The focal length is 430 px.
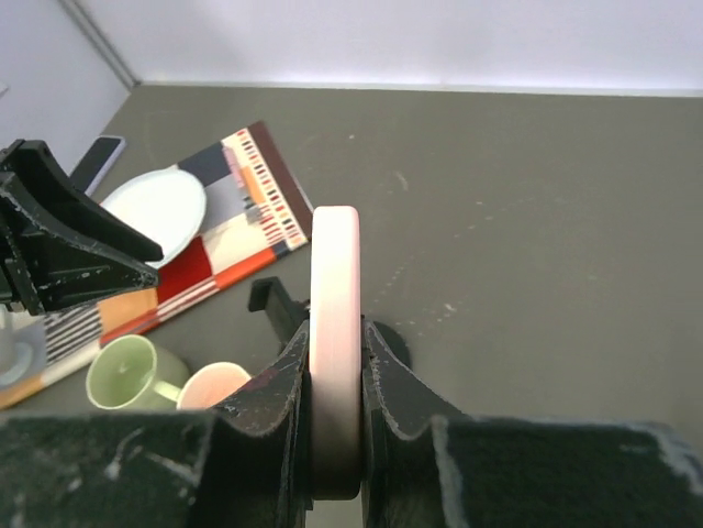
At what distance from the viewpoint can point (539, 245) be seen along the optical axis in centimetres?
54.6

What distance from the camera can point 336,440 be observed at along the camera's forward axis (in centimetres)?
9.4

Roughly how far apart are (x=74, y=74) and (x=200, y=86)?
0.820 feet

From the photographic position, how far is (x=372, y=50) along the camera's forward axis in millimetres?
742

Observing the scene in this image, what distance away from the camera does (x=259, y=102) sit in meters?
0.826

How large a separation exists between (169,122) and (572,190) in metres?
0.745

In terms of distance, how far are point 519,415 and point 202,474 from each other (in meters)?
0.482

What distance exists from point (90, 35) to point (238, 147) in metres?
0.444

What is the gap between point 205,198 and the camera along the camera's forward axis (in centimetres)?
72.3

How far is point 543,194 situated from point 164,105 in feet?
2.501

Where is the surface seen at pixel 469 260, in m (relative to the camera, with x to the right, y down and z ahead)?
(0.153, -0.010, 0.558)

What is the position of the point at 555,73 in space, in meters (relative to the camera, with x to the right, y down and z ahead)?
(0.324, -0.309, 0.677)

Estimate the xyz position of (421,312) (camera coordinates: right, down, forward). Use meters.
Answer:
(0.087, 0.056, 0.537)

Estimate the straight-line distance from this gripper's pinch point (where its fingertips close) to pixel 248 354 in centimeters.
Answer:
44.1

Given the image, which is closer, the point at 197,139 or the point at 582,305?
the point at 582,305

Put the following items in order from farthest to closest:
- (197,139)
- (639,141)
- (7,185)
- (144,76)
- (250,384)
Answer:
1. (144,76)
2. (197,139)
3. (639,141)
4. (7,185)
5. (250,384)

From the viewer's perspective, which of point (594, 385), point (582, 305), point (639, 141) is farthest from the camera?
point (639, 141)

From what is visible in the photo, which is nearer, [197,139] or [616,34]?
[616,34]

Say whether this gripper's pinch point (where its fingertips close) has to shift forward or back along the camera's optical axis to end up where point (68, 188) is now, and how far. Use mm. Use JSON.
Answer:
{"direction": "forward", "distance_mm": 167}

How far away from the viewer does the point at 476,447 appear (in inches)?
1.28

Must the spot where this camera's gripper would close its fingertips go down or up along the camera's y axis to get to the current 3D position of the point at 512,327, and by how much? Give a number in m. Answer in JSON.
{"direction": "down", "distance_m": 0.049}

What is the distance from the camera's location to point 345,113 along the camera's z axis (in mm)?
754

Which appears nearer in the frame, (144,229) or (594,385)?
(594,385)

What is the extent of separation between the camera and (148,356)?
1.779 feet

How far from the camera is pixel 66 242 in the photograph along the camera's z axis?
285 mm

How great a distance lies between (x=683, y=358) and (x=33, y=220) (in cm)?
58.9

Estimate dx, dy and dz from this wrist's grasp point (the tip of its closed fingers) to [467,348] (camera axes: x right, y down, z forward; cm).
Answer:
(13.9, 7.4, 35.3)
